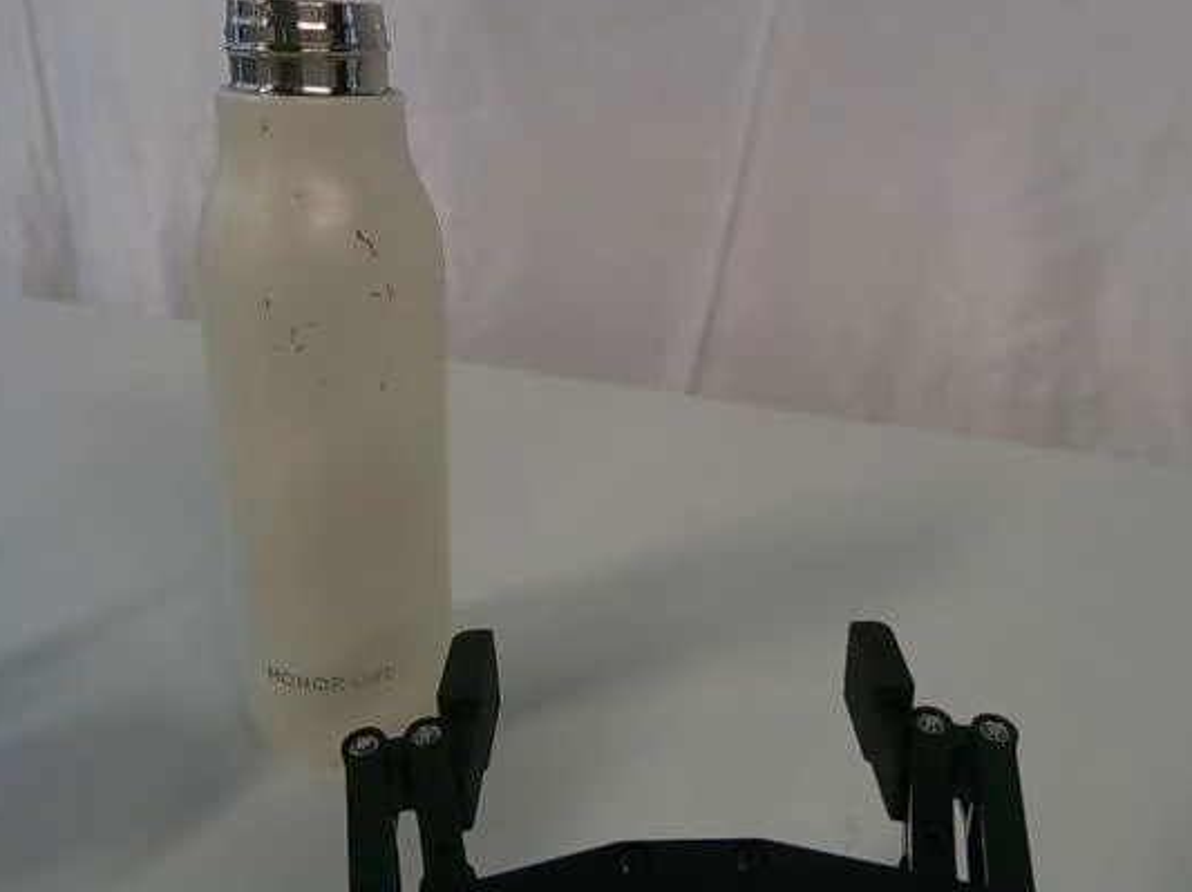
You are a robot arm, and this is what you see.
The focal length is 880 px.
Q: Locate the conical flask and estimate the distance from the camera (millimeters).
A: The camera can't see the conical flask from here.
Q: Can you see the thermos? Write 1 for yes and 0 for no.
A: 1
